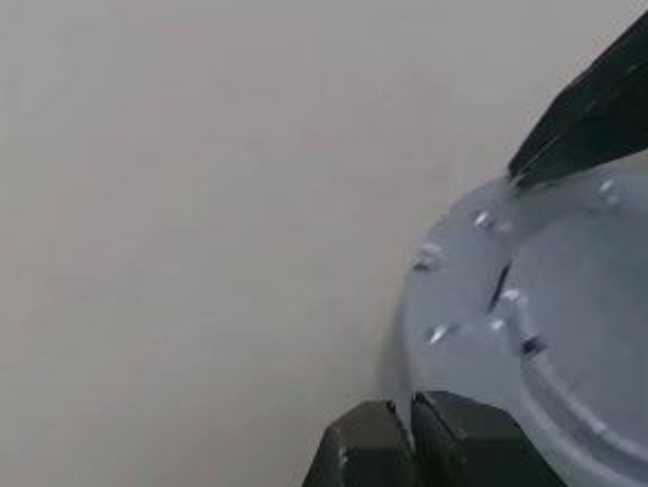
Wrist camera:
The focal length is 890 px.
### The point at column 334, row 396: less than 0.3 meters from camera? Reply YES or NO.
YES

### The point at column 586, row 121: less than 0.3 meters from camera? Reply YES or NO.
YES

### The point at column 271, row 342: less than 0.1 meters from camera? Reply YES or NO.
NO

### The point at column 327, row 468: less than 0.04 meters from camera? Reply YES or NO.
NO

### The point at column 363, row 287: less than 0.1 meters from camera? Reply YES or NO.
NO

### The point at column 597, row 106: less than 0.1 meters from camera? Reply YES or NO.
NO

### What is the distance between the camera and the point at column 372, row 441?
Measured from the camera, the point at column 372, row 441 is 0.080 meters away.

